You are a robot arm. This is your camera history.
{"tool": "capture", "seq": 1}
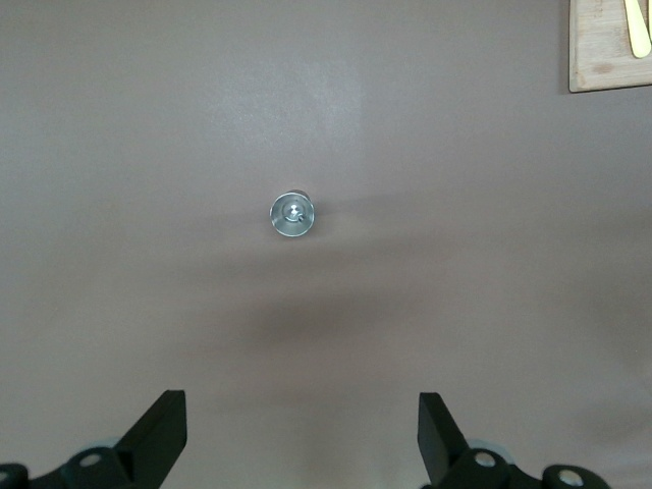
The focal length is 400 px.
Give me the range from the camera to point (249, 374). Its depth is about 58.7 centimeters.
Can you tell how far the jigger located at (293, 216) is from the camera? 43.1 centimeters, roughly.
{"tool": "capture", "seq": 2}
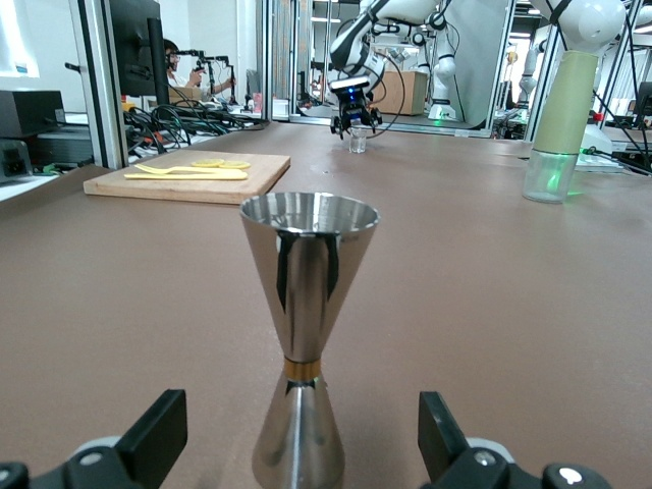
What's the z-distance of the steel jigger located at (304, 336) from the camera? That's 13.6 centimeters.
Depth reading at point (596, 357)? Estimated at 26.0 centimeters.
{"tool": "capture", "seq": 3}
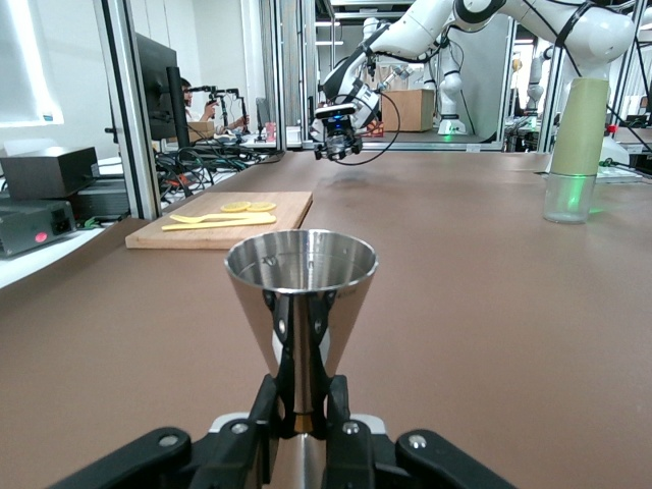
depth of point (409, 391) 27.8 centimeters from the camera.
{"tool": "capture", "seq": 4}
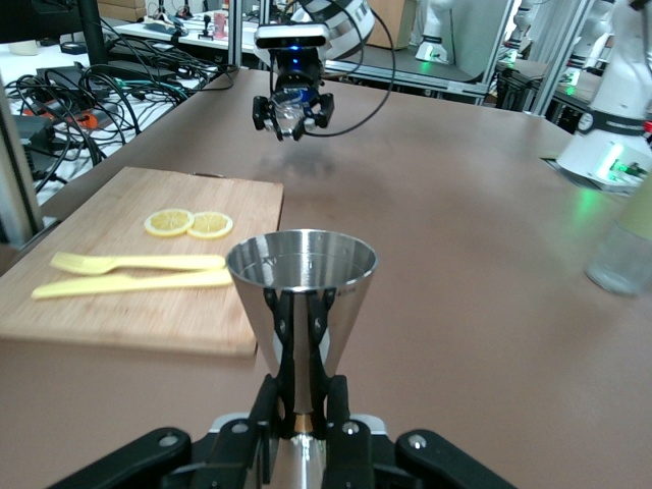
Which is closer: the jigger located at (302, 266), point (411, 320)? Closer: the jigger located at (302, 266)
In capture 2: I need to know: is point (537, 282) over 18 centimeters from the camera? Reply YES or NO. YES
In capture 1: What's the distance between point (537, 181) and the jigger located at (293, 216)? Roughly 35.3 centimeters.
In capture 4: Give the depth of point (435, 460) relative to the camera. About 10.1 centimeters.
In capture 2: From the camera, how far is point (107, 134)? It's about 63.4 centimeters away.
